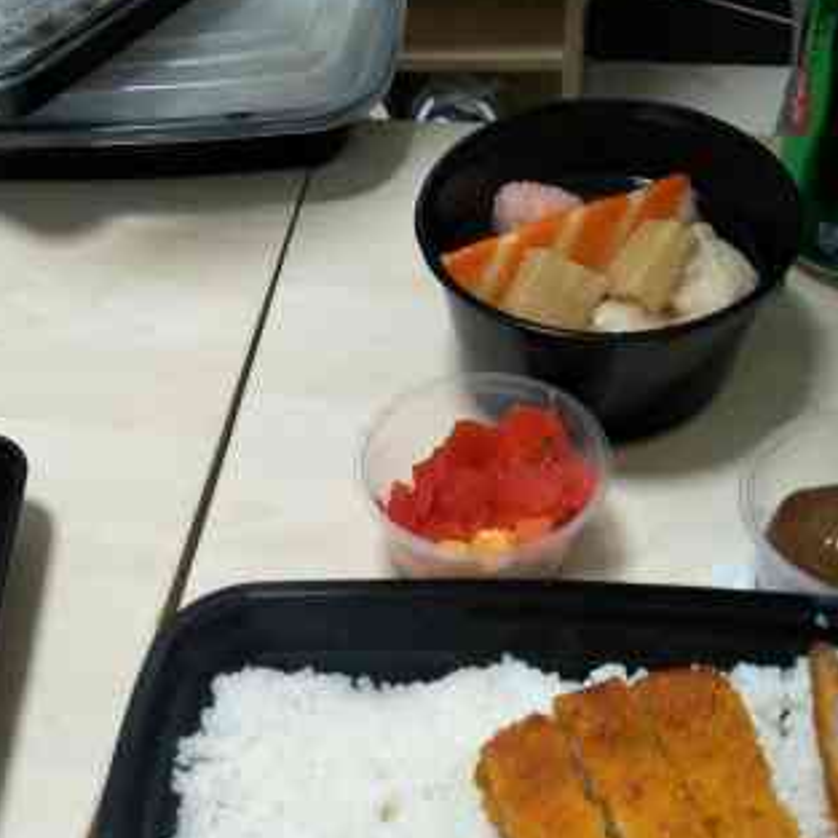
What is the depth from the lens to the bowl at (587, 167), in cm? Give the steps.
Opposite edges: (414, 230), (802, 230)
Actual size across the view ≈ 13.3 cm
Apparent size = 802 - 414 = 388 px
Focal length ≈ 1300 px
Distance = focal length · actual size / apparent size = 1300 · 13.3 / 388 = 44.6 cm
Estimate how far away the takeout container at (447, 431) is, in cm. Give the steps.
Opposite edges: (361, 474), (606, 474)
Actual size across the view ≈ 7.6 cm
Apparent size = 606 - 361 = 245 px
Distance = focal length · actual size / apparent size = 1300 · 7.6 / 245 = 40.3 cm
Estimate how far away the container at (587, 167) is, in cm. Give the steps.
Opposite edges: (414, 230), (802, 230)
Actual size across the view ≈ 13.3 cm
Apparent size = 802 - 414 = 388 px
Distance = focal length · actual size / apparent size = 1300 · 13.3 / 388 = 44.6 cm
